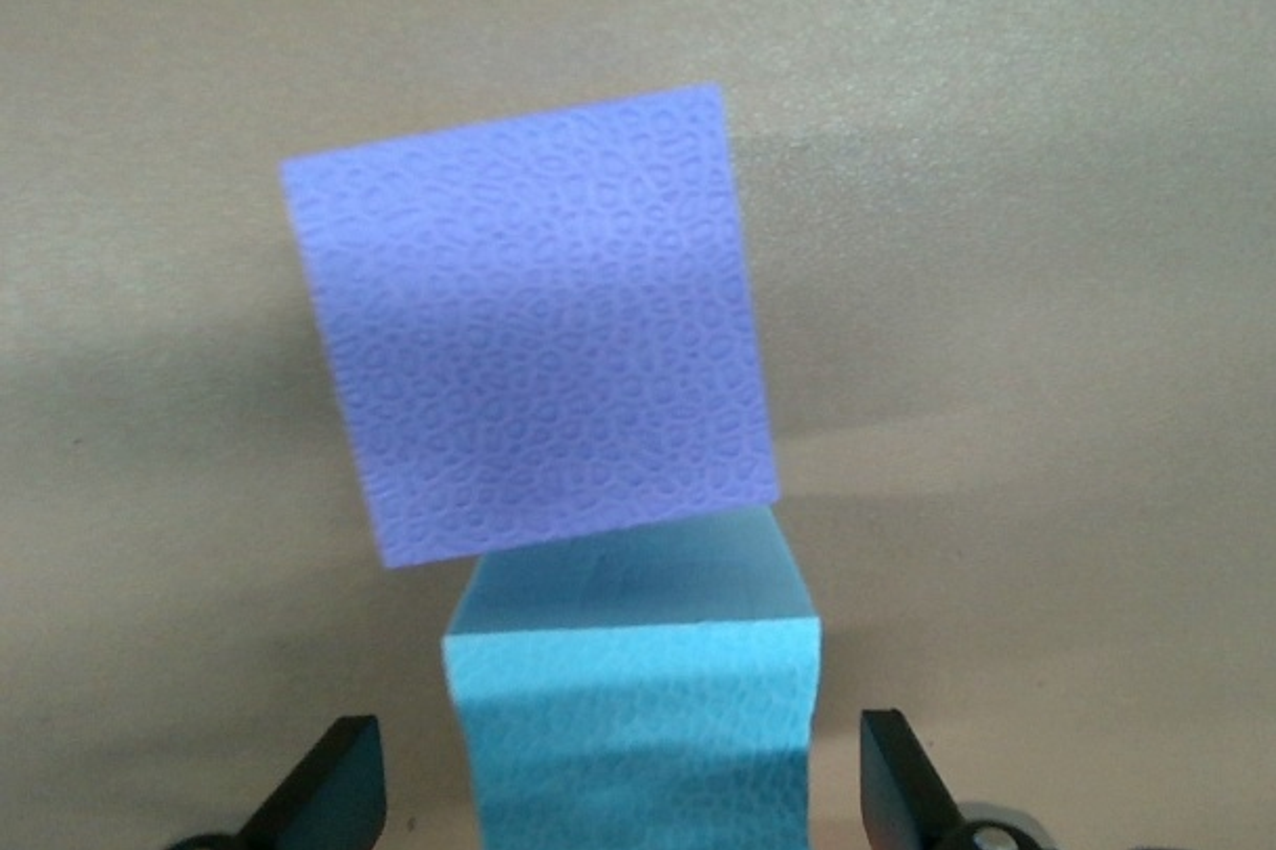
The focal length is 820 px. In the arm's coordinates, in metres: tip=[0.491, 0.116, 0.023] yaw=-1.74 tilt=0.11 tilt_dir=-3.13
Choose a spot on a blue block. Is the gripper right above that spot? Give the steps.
Blue block: pixel (641, 769)
Spot straight below the gripper: (623, 731)
Error right in the image ≈ 0.004 m
Error up in the image ≈ 0.017 m (measured parallel to the ground, though from here the point appears below the landing spot)
Image right, in the arm's axes = (cos(yaw), sin(yaw)) = (cos(-1.74), sin(-1.74)) = (-0.168, -0.986)
Image up, in the arm's axes = (-sin(yaw), cos(yaw)) = (0.986, -0.168)
Move = error right * image right + error up * image up = 0.004 * (-0.168, -0.986) + 0.017 * (0.986, -0.168) = (0.016, -0.007) m
Goal = tip + move = (0.491, 0.116) + (0.016, -0.007) = (0.507, 0.109) m
Distance to move = sqrt(0.016^2 + (-0.007)^2) = 0.017 m
Lined up (within 0.02 m)? 0.017 < 0.02, so yes
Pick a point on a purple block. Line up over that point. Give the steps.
Purple block: pixel (542, 317)
Spot straight below the gripper: (623, 731)
Error right in the image ≈ -0.008 m
Error up in the image ≈ 0.086 m
Image right, in the arm's axes = (cos(yaw), sin(yaw)) = (cos(-1.74), sin(-1.74)) = (-0.168, -0.986)
Image up, in the arm's axes = (-sin(yaw), cos(yaw)) = (0.986, -0.168)
Move = error right * image right + error up * image up = -0.008 * (-0.168, -0.986) + 0.086 * (0.986, -0.168) = (0.086, -0.007) m
Goal = tip + move = (0.491, 0.116) + (0.086, -0.007) = (0.577, 0.109) m
Distance to move = sqrt(0.086^2 + (-0.007)^2) = 0.086 m
Lined up before the move (within 0.02 m)? 0.086 >= 0.02, so no
